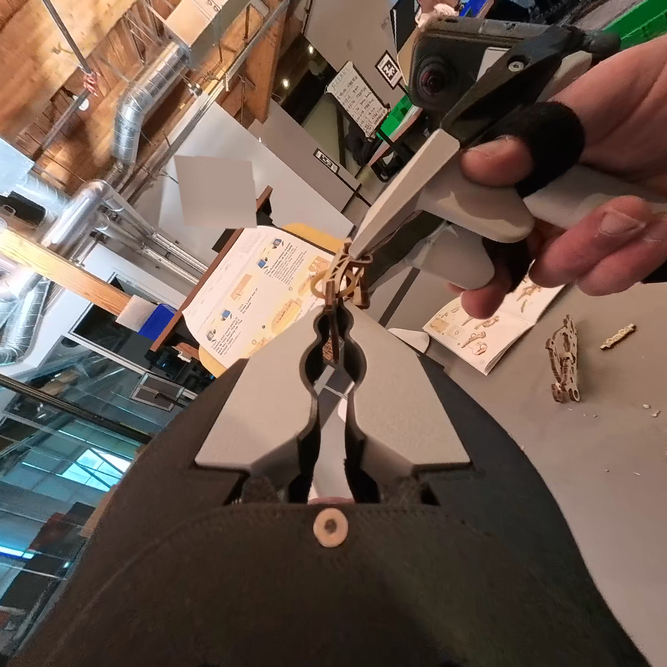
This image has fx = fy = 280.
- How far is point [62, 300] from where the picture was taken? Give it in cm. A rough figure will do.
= 333
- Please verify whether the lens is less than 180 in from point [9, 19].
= yes
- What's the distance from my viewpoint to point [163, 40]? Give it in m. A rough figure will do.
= 3.01
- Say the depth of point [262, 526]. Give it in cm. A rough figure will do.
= 5
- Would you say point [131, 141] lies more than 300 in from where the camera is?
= no
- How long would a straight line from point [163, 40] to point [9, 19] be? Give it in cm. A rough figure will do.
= 135
